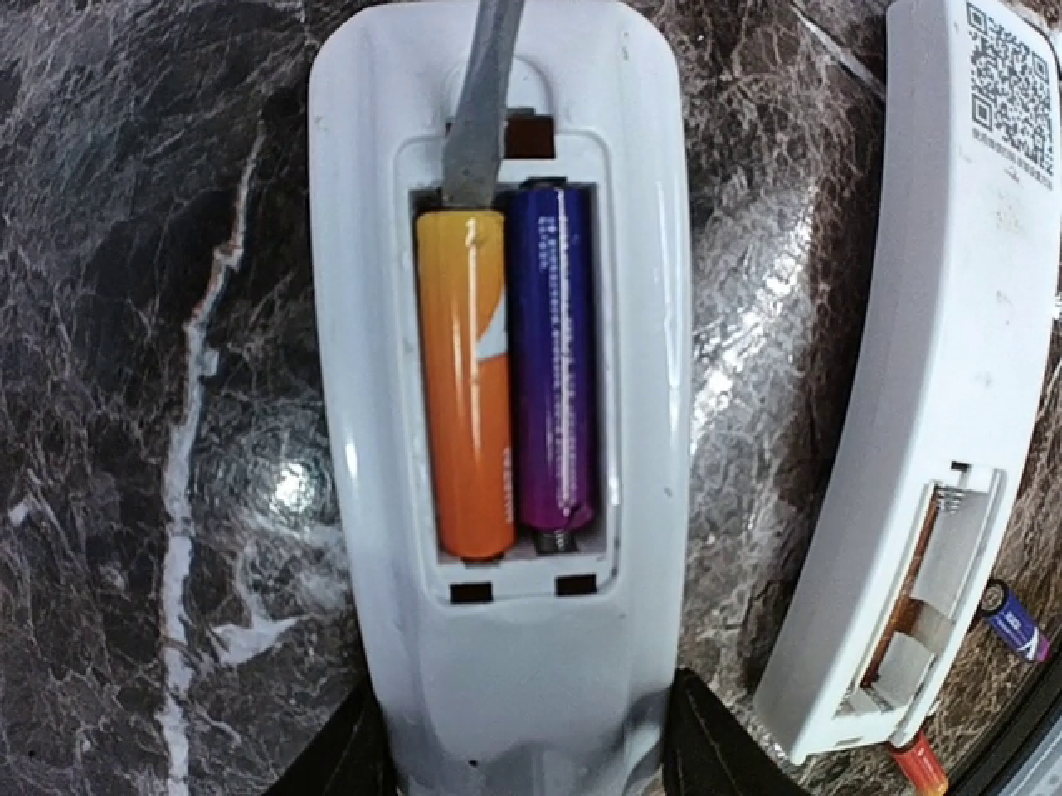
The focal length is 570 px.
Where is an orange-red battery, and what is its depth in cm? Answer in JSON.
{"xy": [458, 241], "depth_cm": 6.4}
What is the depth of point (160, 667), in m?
0.091
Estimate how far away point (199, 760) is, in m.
0.095
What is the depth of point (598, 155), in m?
0.064
